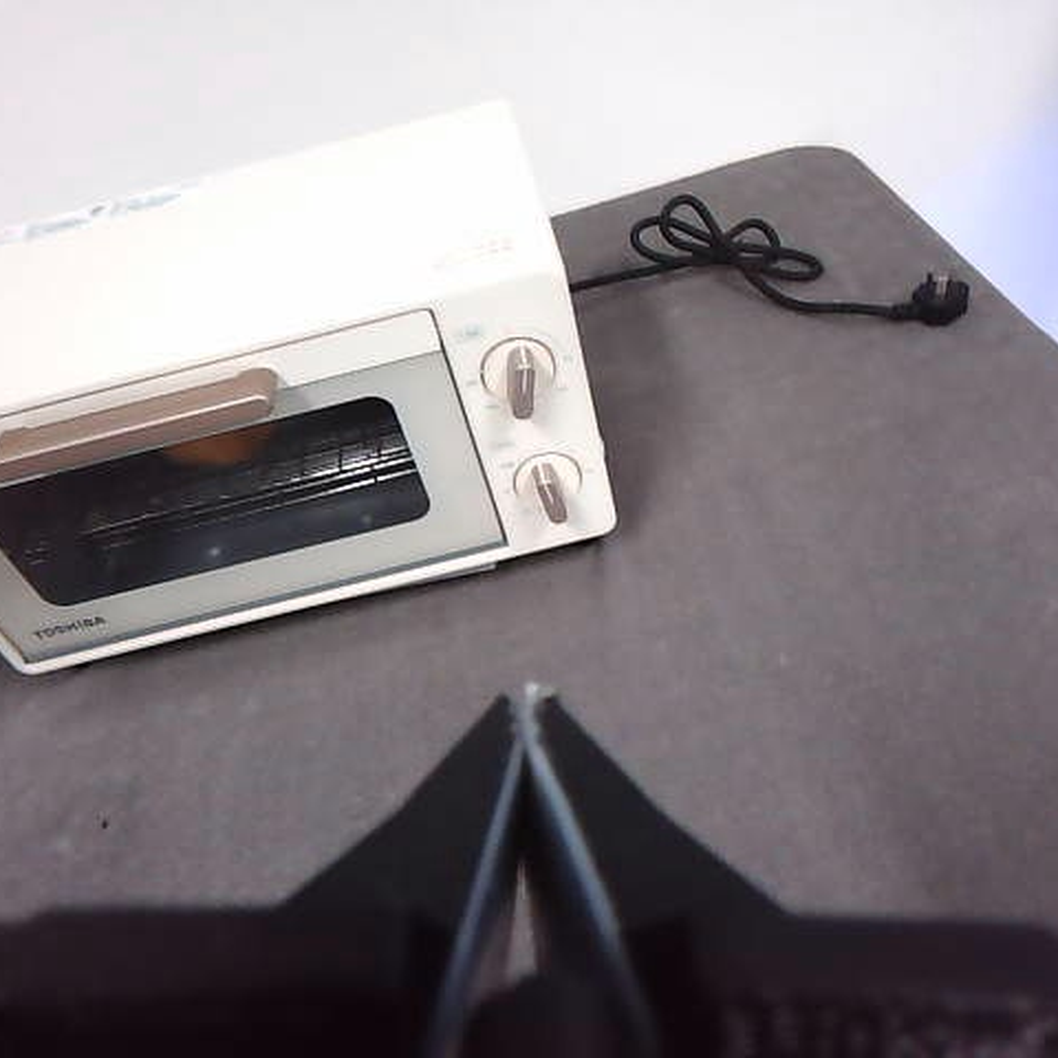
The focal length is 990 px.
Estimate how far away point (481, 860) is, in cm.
8.6
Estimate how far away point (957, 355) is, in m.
0.667
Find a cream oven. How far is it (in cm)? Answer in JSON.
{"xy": [274, 386], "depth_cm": 47.0}
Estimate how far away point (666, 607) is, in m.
0.564
